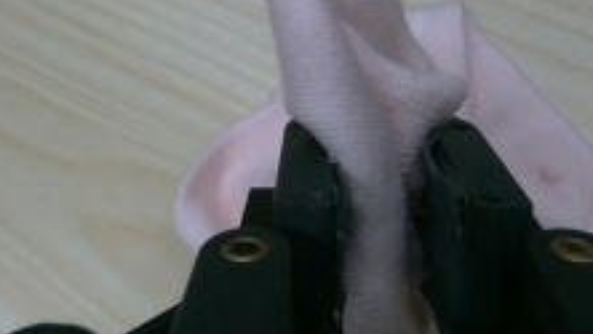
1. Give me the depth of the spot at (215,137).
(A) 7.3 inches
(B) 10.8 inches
(A)
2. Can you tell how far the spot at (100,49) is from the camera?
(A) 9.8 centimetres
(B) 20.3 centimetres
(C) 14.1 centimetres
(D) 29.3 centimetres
(B)
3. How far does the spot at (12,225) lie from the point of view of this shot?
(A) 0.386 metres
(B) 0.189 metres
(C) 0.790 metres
(B)
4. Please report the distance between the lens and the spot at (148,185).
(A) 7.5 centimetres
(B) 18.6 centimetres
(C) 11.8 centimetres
(B)
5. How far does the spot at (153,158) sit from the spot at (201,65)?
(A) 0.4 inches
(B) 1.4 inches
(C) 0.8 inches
(B)
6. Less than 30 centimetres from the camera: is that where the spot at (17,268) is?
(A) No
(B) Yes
(B)
